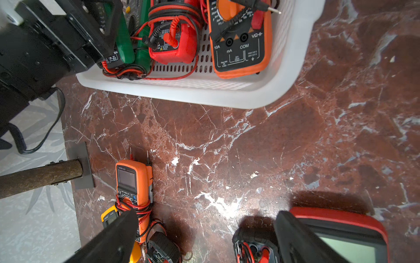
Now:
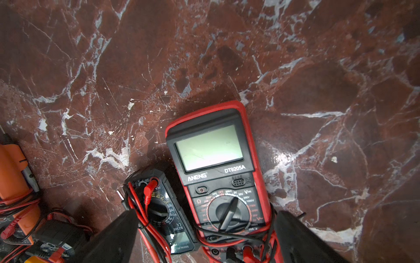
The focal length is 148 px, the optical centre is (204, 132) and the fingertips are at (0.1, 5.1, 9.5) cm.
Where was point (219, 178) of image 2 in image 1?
out of view
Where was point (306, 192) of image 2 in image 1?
out of view
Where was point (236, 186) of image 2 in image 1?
out of view
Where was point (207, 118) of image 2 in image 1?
[344, 227]
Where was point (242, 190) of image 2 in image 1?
out of view
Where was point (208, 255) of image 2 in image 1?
out of view
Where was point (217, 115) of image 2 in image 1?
[356, 231]
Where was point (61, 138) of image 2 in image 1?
[185, 175]
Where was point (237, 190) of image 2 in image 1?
out of view
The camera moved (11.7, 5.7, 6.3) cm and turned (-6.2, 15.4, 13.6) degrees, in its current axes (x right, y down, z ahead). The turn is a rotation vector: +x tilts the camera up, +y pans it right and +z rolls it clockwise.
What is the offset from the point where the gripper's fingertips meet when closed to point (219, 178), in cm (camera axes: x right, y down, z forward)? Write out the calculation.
In image 1: out of view, so can't triangulate
Estimated depth ≈ 15.5 cm
Right of the camera ≈ 1.6 cm
Down from the camera ≈ 4.5 cm
Offset = (right, down, depth) − fingertips = (1.6, 4.5, 15.5) − (0.1, 5.1, 9.5) = (1.5, -0.6, 6.0) cm
Would the fingertips close on that exact spot? no
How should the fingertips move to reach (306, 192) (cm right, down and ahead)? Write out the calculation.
In image 1: out of view, so can't triangulate
Estimated depth ≈ 17.4 cm
Right of the camera ≈ 12.0 cm
Down from the camera ≈ 6.6 cm
Offset = (right, down, depth) − fingertips = (12.0, 6.6, 17.4) − (0.1, 5.1, 9.5) = (11.9, 1.5, 7.9) cm
Would the fingertips close on that exact spot? no
